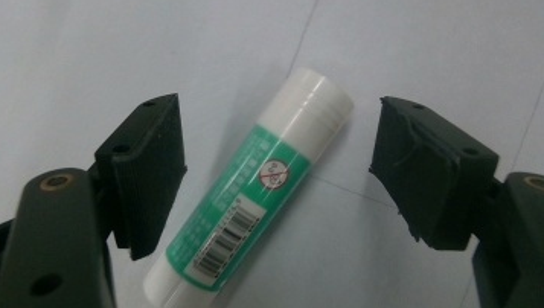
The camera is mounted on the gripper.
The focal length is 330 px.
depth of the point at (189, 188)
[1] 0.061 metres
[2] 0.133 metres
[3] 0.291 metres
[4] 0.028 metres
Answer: 2
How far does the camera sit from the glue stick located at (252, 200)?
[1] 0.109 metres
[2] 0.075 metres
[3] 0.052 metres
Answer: 1
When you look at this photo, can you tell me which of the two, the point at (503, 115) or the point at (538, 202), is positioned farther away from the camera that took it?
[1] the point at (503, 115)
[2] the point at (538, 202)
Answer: 1
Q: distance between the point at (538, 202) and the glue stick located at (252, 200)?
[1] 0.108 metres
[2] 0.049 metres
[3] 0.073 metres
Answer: 3
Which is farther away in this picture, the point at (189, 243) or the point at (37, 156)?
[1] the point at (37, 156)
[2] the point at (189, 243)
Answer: 1
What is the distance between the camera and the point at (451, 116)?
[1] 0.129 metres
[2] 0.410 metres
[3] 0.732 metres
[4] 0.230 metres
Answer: 1
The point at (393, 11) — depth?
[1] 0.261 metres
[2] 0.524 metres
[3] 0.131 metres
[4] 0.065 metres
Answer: 3
